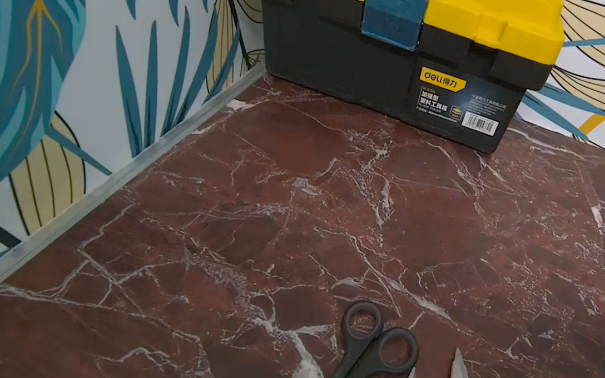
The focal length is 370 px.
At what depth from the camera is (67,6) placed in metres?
0.358

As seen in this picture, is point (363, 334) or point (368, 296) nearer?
point (363, 334)

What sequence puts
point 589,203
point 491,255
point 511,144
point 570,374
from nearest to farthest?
1. point 570,374
2. point 491,255
3. point 589,203
4. point 511,144

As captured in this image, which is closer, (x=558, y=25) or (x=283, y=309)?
(x=283, y=309)

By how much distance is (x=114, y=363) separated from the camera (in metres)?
0.274

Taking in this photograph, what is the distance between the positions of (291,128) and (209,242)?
0.173 meters

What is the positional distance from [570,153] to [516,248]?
228 millimetres

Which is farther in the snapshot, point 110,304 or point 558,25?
point 558,25

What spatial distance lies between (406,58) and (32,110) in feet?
1.146

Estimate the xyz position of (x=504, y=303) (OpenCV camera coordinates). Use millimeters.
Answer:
(181, 96, 301)

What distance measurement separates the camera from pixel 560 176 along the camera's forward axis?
42.8 centimetres

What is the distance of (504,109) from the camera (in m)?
0.400

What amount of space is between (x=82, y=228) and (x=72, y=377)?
11.9 centimetres

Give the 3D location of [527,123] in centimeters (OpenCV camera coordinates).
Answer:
(34.4, -9.5, 51.0)

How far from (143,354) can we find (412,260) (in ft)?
0.705

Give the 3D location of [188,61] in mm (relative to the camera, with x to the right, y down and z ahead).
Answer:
(-131, -146, 508)

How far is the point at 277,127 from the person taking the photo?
0.460m

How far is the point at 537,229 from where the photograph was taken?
363 mm

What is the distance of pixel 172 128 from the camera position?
52.3 cm

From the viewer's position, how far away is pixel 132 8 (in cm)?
41.2

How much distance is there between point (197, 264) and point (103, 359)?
82mm

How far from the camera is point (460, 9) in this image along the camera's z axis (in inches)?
14.03

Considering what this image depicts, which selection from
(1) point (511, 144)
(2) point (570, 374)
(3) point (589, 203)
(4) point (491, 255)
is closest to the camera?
(2) point (570, 374)
